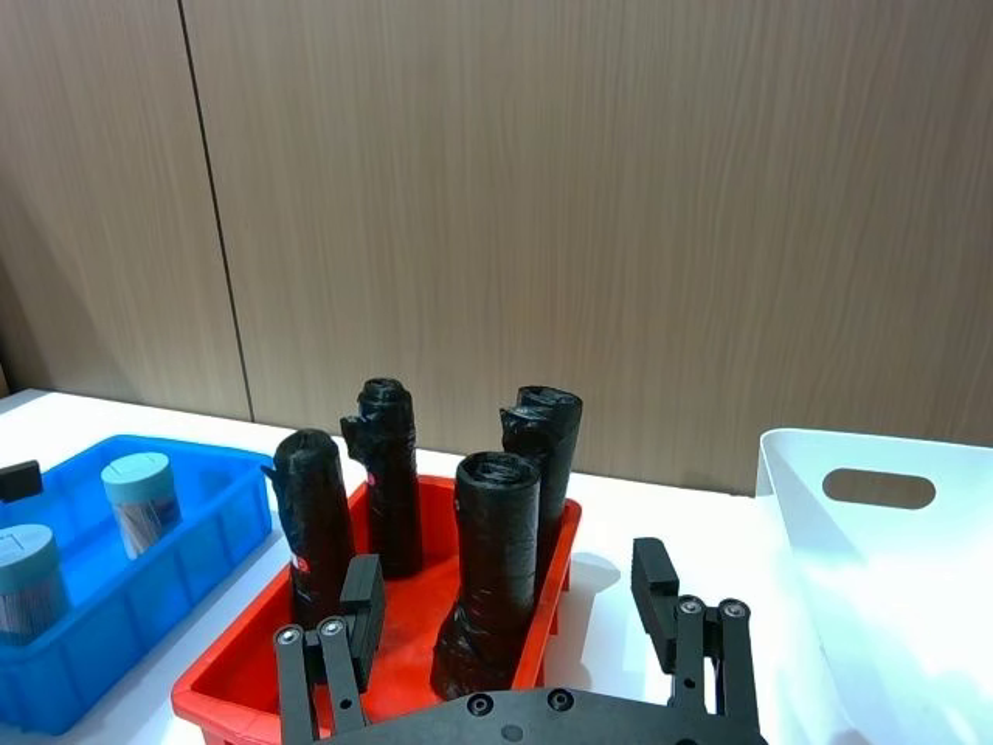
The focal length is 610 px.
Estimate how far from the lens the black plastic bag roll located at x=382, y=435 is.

The camera is 0.439 metres from the black plastic bag roll located at x=382, y=435.

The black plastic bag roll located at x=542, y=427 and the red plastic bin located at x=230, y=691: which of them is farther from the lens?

The black plastic bag roll is further.

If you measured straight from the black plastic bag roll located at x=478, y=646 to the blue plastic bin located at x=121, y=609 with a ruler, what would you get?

Estimated: 0.233 metres.

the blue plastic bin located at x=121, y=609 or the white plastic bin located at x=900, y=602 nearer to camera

The blue plastic bin sits closer.

